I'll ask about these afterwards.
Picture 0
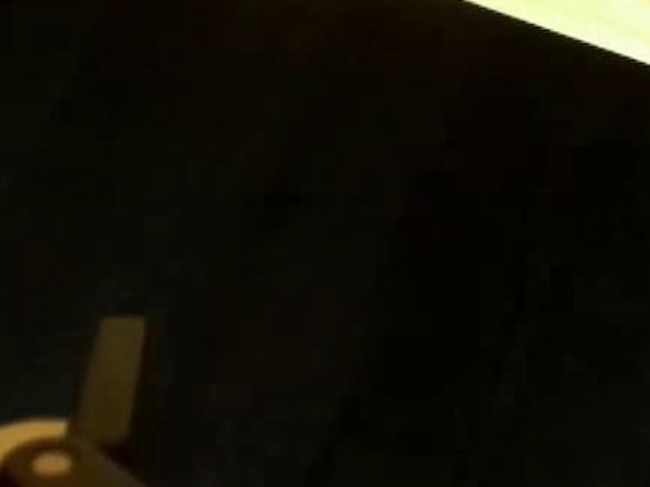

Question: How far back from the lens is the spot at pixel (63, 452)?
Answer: 4.6 in

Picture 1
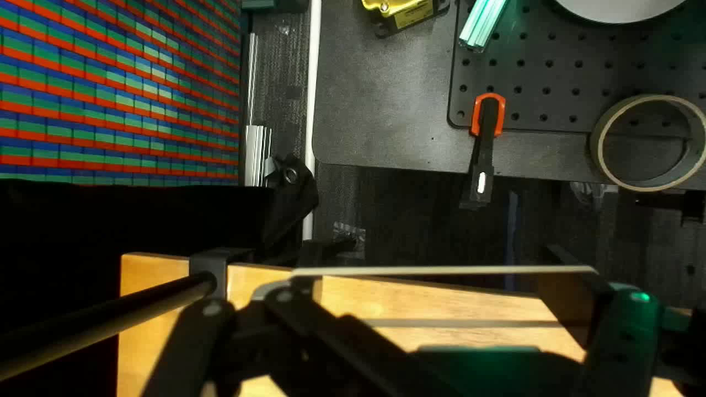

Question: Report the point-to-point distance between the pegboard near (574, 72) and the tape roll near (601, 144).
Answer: 3.4 in

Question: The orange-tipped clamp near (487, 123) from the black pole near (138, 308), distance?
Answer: 17.3 in

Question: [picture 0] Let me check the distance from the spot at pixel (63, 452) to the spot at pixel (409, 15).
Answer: 27.7 in

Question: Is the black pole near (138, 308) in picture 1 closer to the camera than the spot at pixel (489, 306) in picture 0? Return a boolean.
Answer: true

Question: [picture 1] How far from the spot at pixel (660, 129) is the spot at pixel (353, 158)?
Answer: 13.7 in

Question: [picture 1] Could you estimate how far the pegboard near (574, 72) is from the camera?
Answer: 18.0 in

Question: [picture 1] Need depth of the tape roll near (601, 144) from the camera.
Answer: 17.4 in

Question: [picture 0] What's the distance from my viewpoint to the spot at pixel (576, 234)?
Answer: 29.5 in

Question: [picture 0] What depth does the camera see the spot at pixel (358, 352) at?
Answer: 28.9 in

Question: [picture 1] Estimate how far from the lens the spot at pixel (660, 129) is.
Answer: 17.2 in

